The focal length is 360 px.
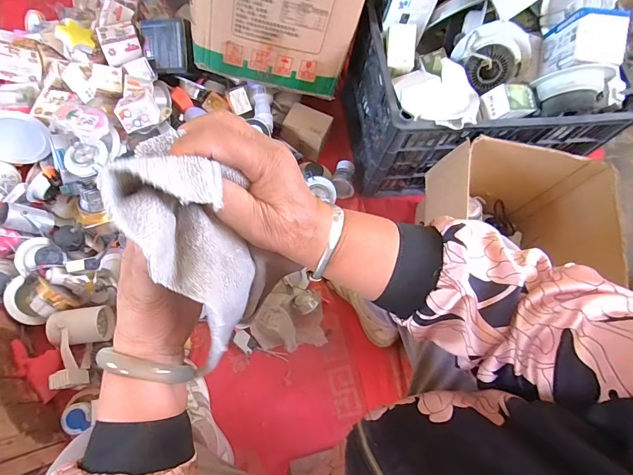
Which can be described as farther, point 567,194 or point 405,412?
point 567,194

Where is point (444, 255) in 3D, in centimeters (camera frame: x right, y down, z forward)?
(9.5, 1.4, 28.6)

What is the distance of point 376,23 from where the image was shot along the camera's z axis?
0.787 m

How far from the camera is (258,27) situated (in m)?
0.735

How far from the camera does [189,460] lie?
261 mm

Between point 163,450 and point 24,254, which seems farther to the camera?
point 24,254

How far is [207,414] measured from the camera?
666 millimetres

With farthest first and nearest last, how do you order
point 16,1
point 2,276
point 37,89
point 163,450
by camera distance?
point 16,1 → point 37,89 → point 2,276 → point 163,450

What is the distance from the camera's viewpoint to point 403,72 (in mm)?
760

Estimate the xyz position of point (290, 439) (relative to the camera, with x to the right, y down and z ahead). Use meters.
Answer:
(-0.057, 0.421, 0.737)

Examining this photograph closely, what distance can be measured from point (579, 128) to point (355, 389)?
2.310ft

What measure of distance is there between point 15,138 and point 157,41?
1.275 feet

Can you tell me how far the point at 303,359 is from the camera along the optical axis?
776 millimetres

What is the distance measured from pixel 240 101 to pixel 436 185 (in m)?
0.481

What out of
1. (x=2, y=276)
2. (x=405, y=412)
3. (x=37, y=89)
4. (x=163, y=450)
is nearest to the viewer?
(x=163, y=450)

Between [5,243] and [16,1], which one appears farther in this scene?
[16,1]

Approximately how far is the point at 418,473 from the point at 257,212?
7.83 inches

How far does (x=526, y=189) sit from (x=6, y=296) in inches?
43.76

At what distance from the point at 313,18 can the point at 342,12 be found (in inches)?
2.25

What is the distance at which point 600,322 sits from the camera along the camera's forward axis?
0.248m

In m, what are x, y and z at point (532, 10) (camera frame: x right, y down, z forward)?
(0.428, -0.454, 0.803)

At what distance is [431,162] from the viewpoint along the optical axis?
0.843 m

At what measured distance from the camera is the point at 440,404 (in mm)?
291
